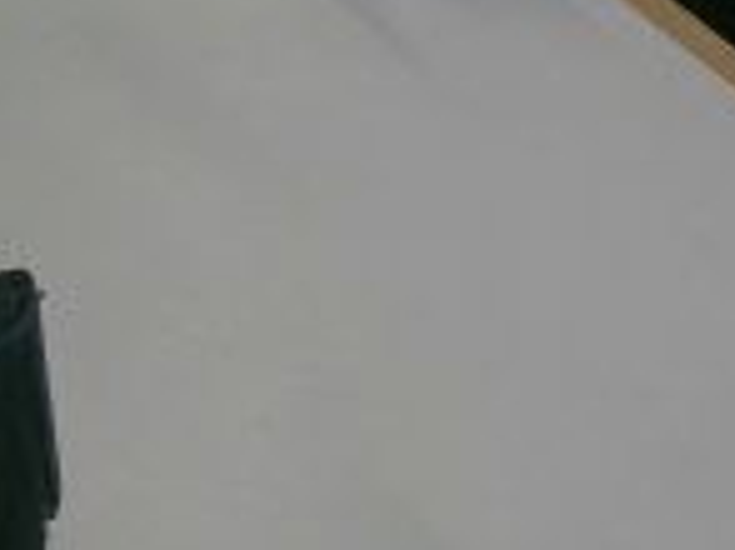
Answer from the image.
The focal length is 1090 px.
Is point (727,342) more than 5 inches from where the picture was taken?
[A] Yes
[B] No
A
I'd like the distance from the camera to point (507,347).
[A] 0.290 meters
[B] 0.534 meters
A
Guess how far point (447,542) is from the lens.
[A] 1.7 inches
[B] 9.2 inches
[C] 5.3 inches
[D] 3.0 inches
B
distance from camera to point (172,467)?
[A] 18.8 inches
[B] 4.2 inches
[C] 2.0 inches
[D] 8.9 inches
D
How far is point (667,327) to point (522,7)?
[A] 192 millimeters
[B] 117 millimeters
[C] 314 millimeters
A
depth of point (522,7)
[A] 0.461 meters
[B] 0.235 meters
A
